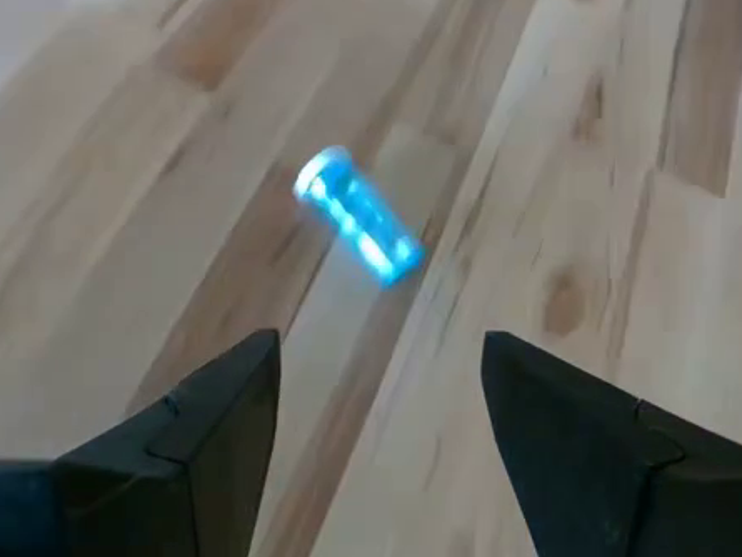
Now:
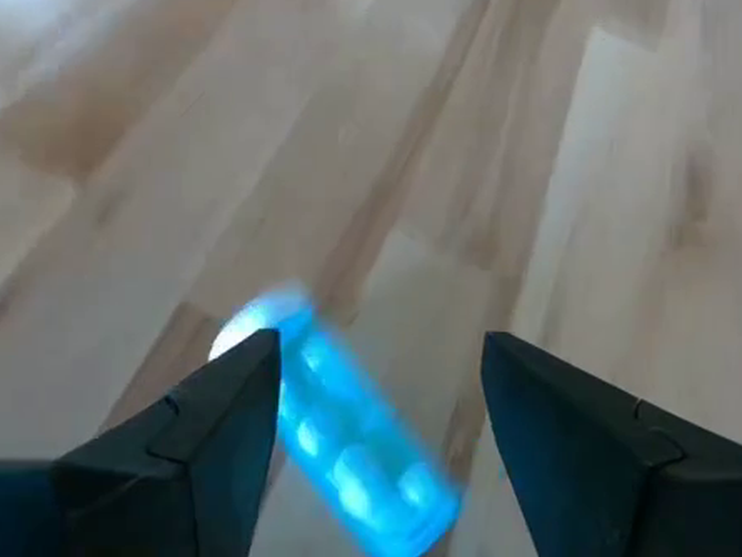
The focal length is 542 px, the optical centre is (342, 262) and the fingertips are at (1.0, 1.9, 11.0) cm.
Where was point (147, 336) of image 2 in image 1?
[256, 180]
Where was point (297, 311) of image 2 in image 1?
[341, 161]
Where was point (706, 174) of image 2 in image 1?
[605, 87]
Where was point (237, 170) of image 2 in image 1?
[303, 85]
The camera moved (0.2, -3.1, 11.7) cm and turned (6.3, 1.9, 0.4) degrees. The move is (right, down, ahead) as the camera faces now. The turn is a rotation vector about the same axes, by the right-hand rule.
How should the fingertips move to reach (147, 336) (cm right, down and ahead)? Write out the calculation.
Match in image 1: (256, 180)
Lens distortion: small
With the camera's turn undone = (256, 180) rotated by (-6.3, -1.9, -0.4) degrees = (238, 241)
Shift in y = 241 − 336 = -95 px
Pixels from centre = 241 − 262 = -21 px
Depth = (focal length × move down − pixels from centre × move ahead) / shift = (542 × (-3.1) − (-21) × 11.7) / (-95) = (-1680.2 − (-245.7)) / (-95) = -1434.5 / (-95) = 15.1 cm
Right of the camera = (x − centre x) × depth / focal length = (147 − 342) × 15.1 / 542 = -5.4 cm
Down from the camera = (y − centre y) × depth / focal length = (336 − 262) × 15.1 / 542 = 2.1 cm
Offset = (right, down, depth) − fingertips = (-5.4, 2.1, 15.1) − (1.0, 1.9, 11.0) = (-6.4, 0.2, 4.1) cm
Is that point where the fingertips would close? no
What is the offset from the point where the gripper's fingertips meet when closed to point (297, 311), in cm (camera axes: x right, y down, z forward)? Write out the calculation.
Match in image 1: (341, 161)
Lens distortion: small
With the camera's turn undone = (341, 161) rotated by (-6.3, -1.9, -0.4) degrees = (323, 222)
Shift in y = 222 − 311 = -89 px
Pixels from centre = 222 − 262 = -40 px
Depth = (focal length × move down − pixels from centre × move ahead) / shift = (542 × (-3.1) − (-40) × 11.7) / (-89) = (-1680.2 − (-468)) / (-89) = -1212.2 / (-89) = 13.6 cm
Right of the camera = (x − centre x) × depth / focal length = (297 − 342) × 13.6 / 542 = -1.1 cm
Down from the camera = (y − centre y) × depth / focal length = (311 − 262) × 13.6 / 542 = 1.2 cm
Offset = (right, down, depth) − fingertips = (-1.1, 1.2, 13.6) − (1.0, 1.9, 11.0) = (-2.1, -0.7, 2.6) cm
Is that point where the fingertips would close? no
